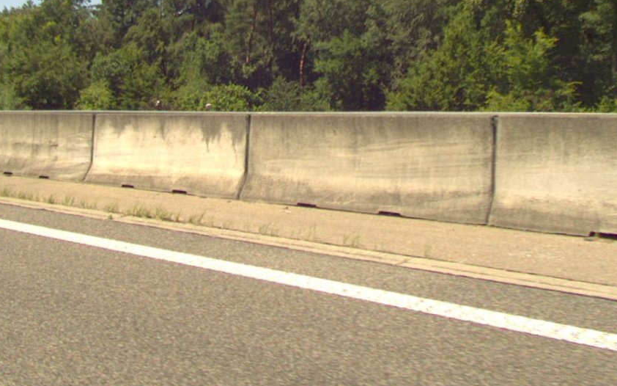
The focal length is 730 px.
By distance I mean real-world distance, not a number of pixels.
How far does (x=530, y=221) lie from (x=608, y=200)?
751 millimetres

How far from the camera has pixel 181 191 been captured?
10691 mm

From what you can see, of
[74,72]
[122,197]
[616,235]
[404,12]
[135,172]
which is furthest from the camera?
[404,12]

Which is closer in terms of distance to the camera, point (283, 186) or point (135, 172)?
point (283, 186)

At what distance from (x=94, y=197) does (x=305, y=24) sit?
68307 millimetres

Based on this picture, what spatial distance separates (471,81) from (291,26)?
39.2 metres

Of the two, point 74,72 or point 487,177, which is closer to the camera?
point 487,177

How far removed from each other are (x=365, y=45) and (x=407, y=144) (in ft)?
205

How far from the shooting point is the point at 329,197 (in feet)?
30.3

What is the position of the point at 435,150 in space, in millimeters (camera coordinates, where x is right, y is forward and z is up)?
(1427, 8493, 487)

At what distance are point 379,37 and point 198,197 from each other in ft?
203

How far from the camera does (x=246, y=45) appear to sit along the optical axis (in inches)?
2859

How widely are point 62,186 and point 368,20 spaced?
6500cm

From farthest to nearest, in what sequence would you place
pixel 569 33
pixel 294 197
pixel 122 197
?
pixel 569 33, pixel 122 197, pixel 294 197

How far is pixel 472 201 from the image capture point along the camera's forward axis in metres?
8.24

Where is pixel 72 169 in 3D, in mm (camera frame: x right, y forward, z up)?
(-4114, 12443, 388)

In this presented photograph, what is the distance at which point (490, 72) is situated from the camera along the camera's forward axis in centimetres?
3932

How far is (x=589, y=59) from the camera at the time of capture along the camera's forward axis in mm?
60166

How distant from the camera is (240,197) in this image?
10.0 meters

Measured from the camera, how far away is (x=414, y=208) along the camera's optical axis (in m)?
8.59

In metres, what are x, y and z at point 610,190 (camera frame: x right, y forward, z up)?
(2.90, 7.46, 0.05)

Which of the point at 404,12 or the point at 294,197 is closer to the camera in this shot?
the point at 294,197

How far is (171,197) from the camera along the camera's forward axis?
10.6 meters
